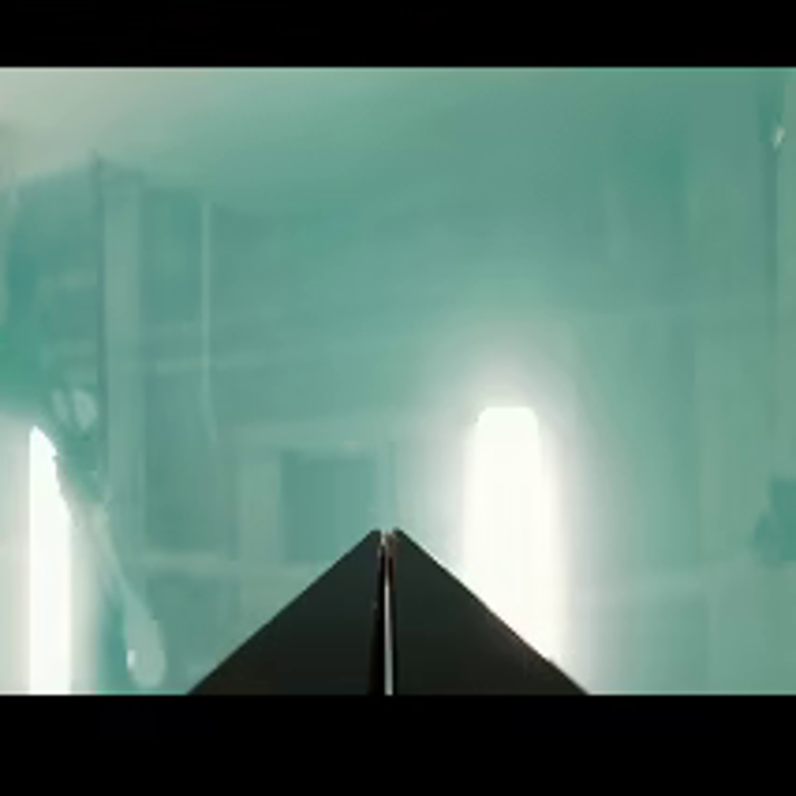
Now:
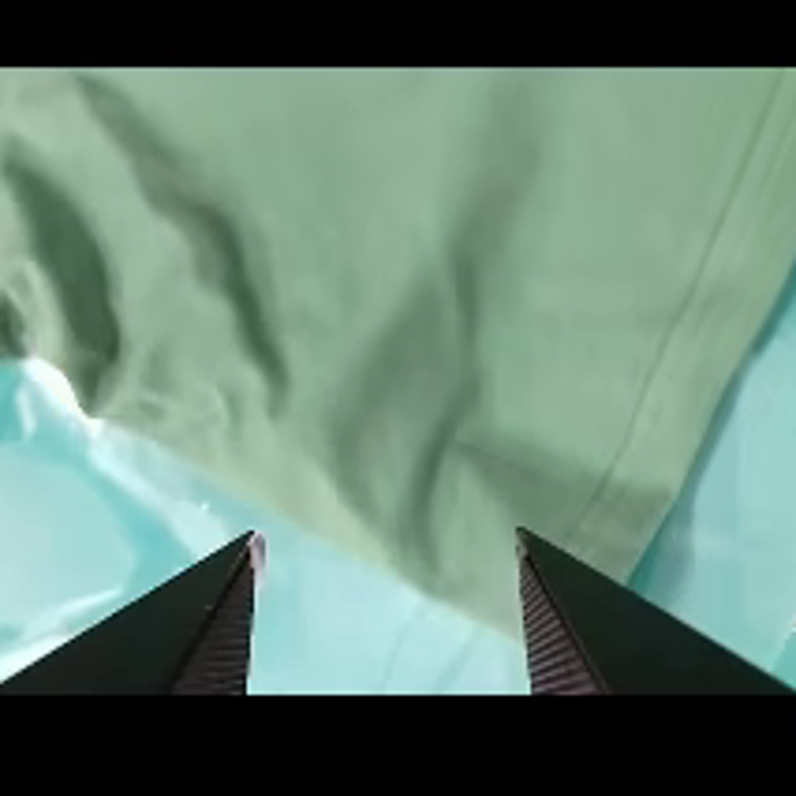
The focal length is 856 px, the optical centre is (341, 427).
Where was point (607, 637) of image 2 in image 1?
on the gripper
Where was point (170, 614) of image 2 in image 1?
on the gripper
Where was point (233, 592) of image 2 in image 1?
on the gripper
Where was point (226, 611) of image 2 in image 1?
on the gripper
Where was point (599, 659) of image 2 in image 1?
on the gripper
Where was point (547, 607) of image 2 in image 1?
on the gripper
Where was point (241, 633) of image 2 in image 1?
on the gripper
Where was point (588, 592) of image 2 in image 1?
on the gripper
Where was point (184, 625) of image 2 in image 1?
on the gripper
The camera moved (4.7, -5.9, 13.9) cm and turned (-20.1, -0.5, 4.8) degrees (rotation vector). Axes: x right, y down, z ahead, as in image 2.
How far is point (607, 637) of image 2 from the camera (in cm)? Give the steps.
In image 1: it moves with the camera, so can't triangulate
Depth ≈ 11.8 cm
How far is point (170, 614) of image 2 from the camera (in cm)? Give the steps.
In image 1: it moves with the camera, so can't triangulate
Depth ≈ 12.8 cm
